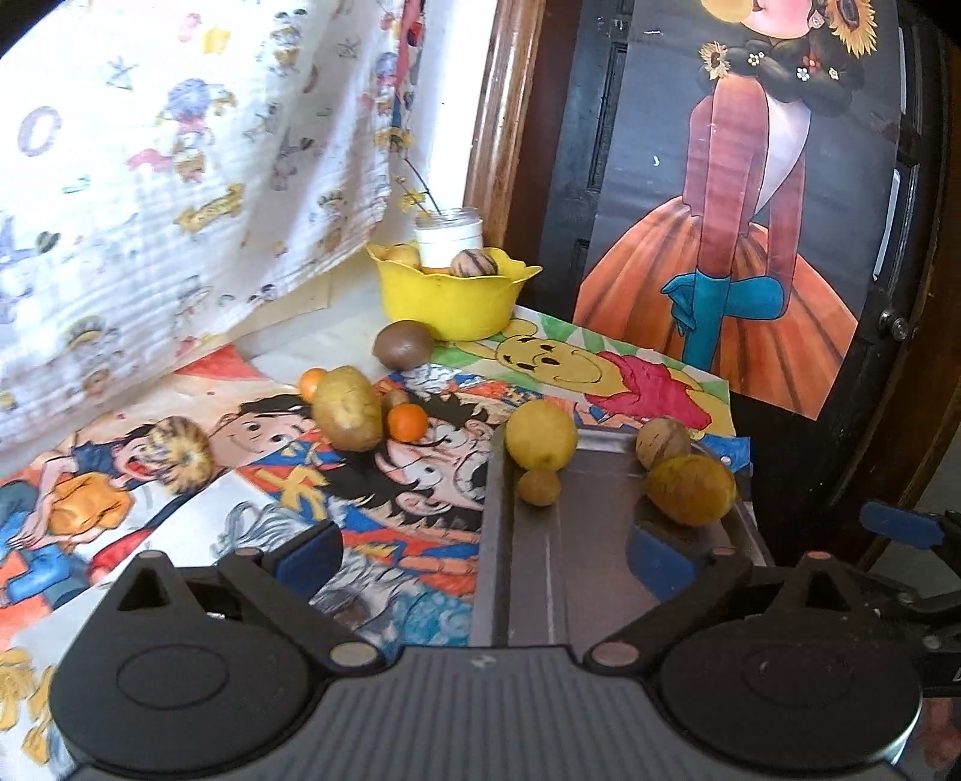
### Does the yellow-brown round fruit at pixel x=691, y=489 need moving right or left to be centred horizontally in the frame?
Left.

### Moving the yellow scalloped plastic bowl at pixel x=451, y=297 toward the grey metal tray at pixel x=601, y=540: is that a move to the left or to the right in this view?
Right.

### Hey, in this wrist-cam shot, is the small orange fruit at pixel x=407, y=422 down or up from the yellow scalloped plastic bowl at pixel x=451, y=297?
Down.

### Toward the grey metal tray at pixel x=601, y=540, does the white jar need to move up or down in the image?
Down.

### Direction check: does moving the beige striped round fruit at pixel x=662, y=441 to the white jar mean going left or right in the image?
Left.

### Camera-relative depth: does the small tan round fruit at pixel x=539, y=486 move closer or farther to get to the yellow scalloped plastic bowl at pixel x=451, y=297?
Farther.

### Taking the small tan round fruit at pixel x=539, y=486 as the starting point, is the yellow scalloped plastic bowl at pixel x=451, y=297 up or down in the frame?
Up.

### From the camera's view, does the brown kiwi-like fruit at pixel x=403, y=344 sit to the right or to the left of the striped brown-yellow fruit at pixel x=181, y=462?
Right.

